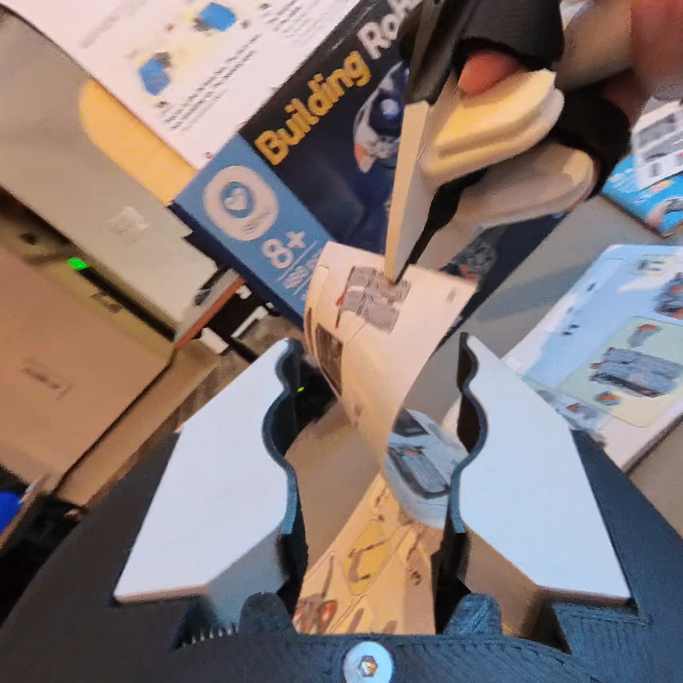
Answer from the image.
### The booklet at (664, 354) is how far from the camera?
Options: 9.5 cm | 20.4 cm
20.4 cm

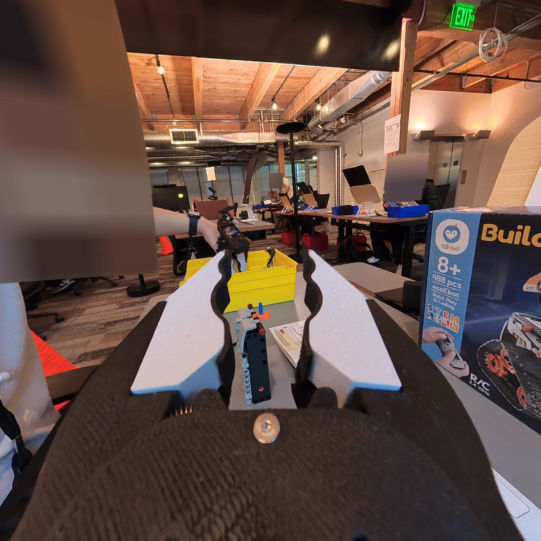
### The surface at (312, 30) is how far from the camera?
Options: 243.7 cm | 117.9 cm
243.7 cm

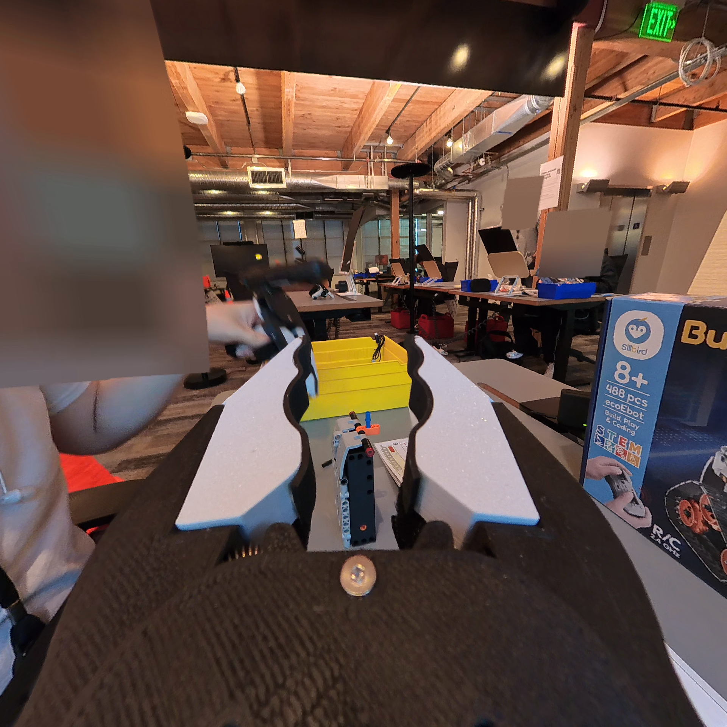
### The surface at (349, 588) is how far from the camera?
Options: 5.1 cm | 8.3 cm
5.1 cm

